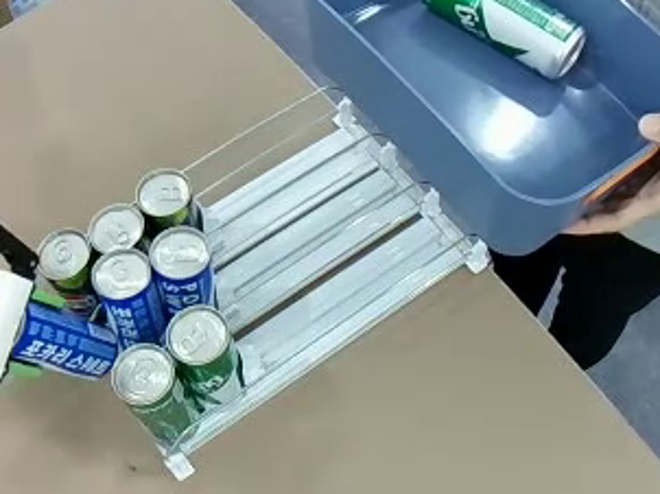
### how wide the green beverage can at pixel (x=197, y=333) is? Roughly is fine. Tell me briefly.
Probably around 5 cm.

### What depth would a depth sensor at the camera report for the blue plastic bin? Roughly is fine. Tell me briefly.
Looks like 63 cm.

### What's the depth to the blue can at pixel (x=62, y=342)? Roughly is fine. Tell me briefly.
62 cm.

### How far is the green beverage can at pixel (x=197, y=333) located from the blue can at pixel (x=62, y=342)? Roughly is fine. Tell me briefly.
approx 11 cm

